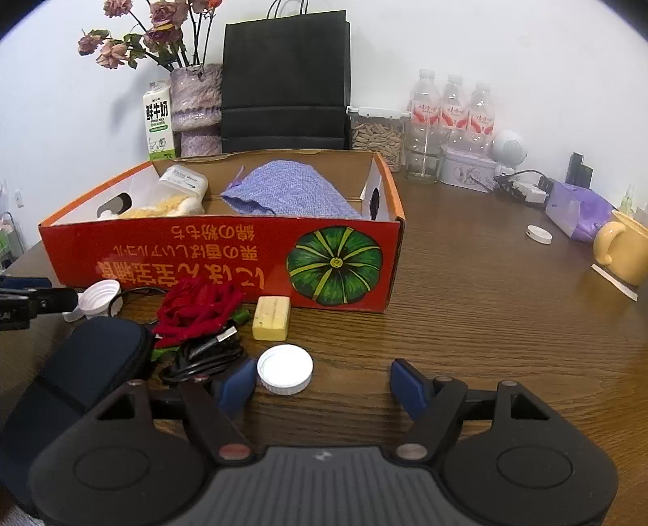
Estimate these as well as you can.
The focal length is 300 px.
In the frame, is the yellow block @ x=271, y=311 to the right or to the left of the small lid @ x=538, y=234? Format: JSON -> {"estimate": "left"}
As the frame is displayed, does the seed jar @ x=379, y=136 sit down or up from the small lid @ x=538, y=234? Format: JSON -> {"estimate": "up"}
On the image's horizontal axis, does the small lid @ x=538, y=234 fall left or right of the seed jar @ x=379, y=136? Format: JSON -> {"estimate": "right"}
Which way along the image's horizontal axis does the seed jar @ x=379, y=136 need to go to meet the orange cardboard box @ x=226, y=251? Reply with left or right. Format: JSON -> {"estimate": "left"}
Please say whether the white lid @ x=285, y=369 appears left or right of the small lid @ x=538, y=234 in the photo. Format: JSON -> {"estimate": "left"}
To place the dark pouch @ x=93, y=364 at the small lid @ x=538, y=234, which direction across the image would it travel, left or right? Format: JSON -> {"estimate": "right"}
To bring the seed jar @ x=379, y=136 over to the yellow block @ x=271, y=311, does the robot need to move it down or up in the image? Format: JSON -> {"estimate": "down"}
Is the yellow block @ x=271, y=311 thinner than 6cm across? Format: JSON -> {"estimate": true}
